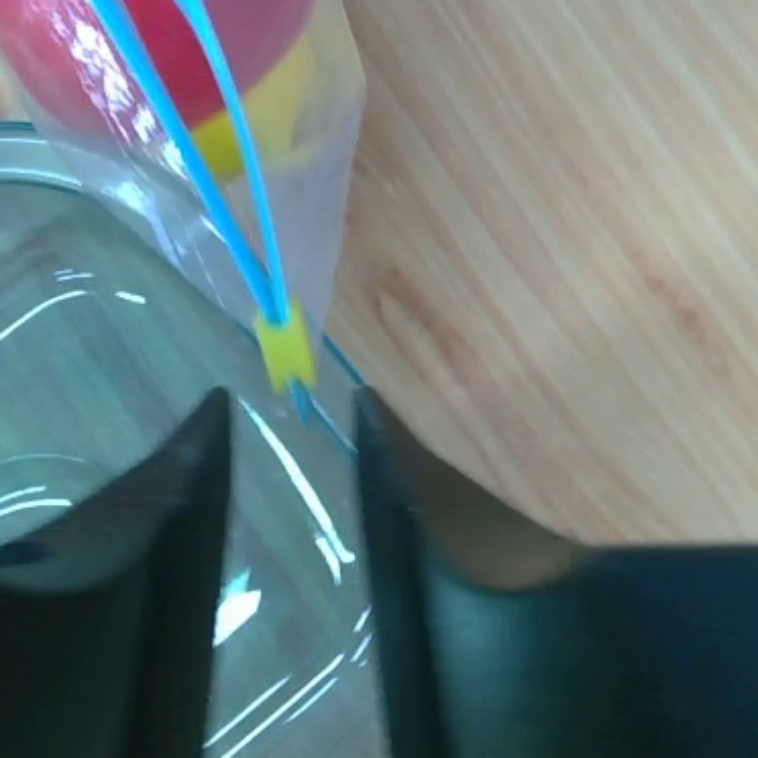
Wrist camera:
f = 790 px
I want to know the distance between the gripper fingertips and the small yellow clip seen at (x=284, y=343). 0.7 in from the fingertips.
